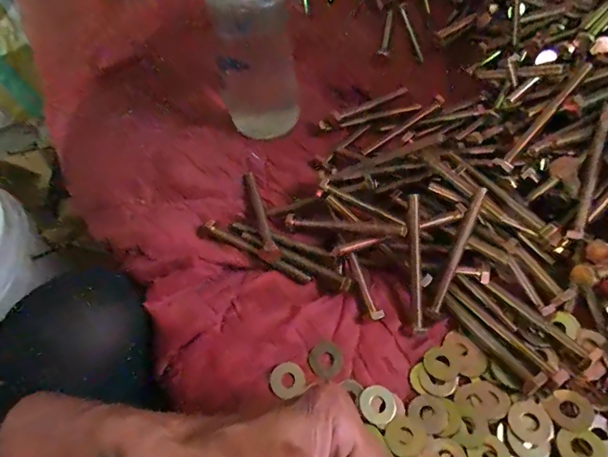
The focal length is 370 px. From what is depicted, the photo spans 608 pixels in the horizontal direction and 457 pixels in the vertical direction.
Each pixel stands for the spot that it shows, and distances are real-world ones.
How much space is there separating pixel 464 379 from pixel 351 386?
0.259 ft

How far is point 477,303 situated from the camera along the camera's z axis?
290mm

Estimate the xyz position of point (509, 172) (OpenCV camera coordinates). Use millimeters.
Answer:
(172, -47, 313)

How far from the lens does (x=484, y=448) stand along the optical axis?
23.3cm

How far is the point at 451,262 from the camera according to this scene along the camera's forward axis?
28.6 centimetres

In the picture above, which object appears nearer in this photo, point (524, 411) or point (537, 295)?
point (524, 411)

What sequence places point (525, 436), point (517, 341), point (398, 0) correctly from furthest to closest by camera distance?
point (398, 0) > point (517, 341) > point (525, 436)

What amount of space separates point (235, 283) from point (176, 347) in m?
0.064

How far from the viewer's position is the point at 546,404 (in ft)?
0.791

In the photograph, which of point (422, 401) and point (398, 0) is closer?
point (422, 401)

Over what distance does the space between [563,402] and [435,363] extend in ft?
0.259

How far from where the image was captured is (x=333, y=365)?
0.268 m

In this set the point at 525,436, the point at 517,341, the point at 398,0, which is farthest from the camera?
the point at 398,0

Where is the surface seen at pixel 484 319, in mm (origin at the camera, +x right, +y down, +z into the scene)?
(138, 69, 285)

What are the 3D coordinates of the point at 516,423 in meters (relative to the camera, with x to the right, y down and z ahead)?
(0.136, 0.125, 0.240)

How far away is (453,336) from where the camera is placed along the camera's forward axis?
0.920 ft

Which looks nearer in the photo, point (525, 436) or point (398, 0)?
point (525, 436)

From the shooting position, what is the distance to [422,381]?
0.865 ft

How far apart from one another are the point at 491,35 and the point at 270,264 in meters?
0.345

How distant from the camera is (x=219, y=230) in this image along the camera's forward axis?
1.025 ft

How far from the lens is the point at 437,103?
379 millimetres

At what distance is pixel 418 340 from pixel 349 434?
0.110 metres
